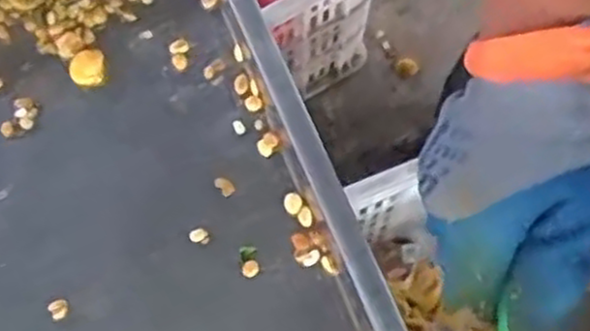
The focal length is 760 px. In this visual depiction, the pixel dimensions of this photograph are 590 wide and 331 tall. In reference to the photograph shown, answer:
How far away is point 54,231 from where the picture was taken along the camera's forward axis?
1.969 feet

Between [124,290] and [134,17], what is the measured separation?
248mm

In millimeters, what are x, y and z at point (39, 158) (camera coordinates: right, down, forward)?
(-212, -6, 622)

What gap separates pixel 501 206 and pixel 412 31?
84.6cm

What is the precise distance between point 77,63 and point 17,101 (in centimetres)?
6.0

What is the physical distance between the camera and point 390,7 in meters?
1.160

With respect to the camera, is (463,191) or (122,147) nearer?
(463,191)

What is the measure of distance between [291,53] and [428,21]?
26.5 cm

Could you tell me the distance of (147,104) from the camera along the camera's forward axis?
0.645m

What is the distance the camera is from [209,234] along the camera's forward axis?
601 mm

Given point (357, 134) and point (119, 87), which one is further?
point (357, 134)

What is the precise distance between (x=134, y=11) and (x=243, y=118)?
0.146m

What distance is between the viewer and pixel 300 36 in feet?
3.055

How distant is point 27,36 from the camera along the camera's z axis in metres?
0.657

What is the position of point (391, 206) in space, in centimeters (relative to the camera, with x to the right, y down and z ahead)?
(10.4, 4.4, 82.2)

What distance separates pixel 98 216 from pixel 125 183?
35mm

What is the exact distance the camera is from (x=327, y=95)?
3.576 feet

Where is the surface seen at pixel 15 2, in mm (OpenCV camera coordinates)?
(-248, -145, 664)

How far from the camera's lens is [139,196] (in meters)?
0.614

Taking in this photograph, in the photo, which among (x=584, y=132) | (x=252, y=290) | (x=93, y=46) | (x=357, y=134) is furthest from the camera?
(x=357, y=134)

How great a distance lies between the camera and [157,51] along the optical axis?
66.1 centimetres

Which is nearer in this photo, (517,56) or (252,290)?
(517,56)

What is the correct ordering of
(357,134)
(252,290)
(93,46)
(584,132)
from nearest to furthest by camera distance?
(584,132)
(252,290)
(93,46)
(357,134)
